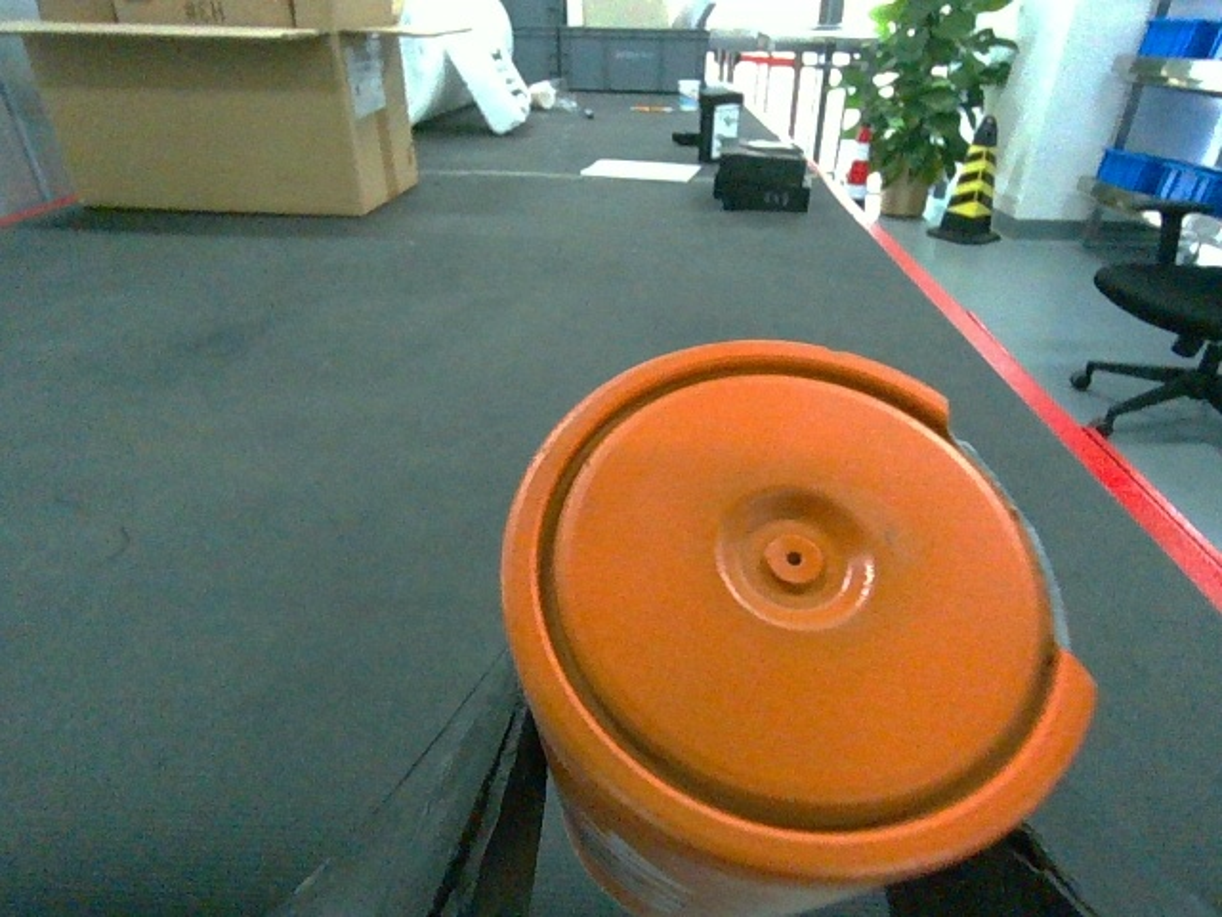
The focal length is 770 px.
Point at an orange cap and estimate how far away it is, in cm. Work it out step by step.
Position in the image: (778, 616)
Edge pixels: (666, 357), (891, 880)
Apparent size = √((891 − 666)² + (880 − 357)²) = 569 px
Actual size ≈ 4.7 cm
Distance = focal length × actual size / apparent size = 770 × 4.7 / 569 = 6.4 cm
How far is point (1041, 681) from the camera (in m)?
0.063
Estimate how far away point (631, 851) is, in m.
0.071
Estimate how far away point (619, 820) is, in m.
0.066
